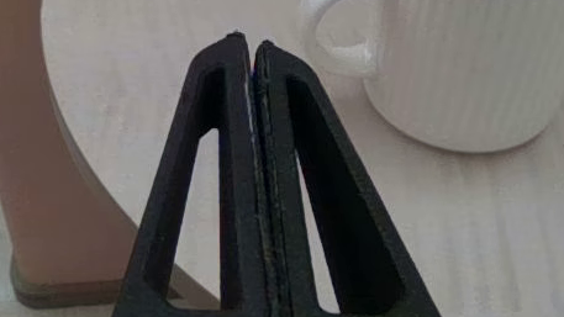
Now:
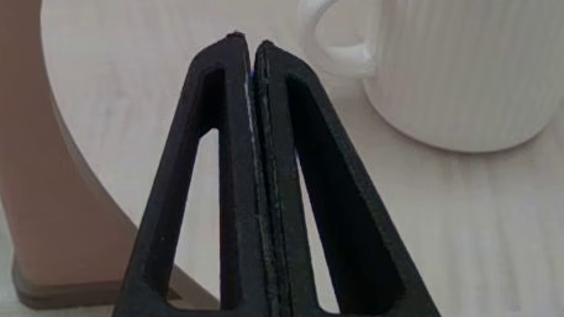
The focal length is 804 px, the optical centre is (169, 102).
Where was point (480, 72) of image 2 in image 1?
[481, 72]
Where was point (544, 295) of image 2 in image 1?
[545, 295]
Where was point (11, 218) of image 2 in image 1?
[10, 217]
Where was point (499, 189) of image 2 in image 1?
[499, 189]
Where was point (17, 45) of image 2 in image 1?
[16, 43]
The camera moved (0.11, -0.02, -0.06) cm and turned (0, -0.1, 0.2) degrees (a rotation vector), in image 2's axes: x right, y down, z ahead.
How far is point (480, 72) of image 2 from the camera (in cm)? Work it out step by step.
Match in image 1: (481, 72)
Lens distortion: small
With the camera's turn undone = (481, 72) rotated by (0, 0.1, -0.2) degrees = (483, 71)
Shift in x = 483 − 480 = 3 px, too small to triangulate
Depth by eye ≈ 31.5 cm
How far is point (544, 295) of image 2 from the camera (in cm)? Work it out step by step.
Match in image 1: (545, 295)
Lens distortion: too large to triangulate
Depth by eye ≈ 29.5 cm
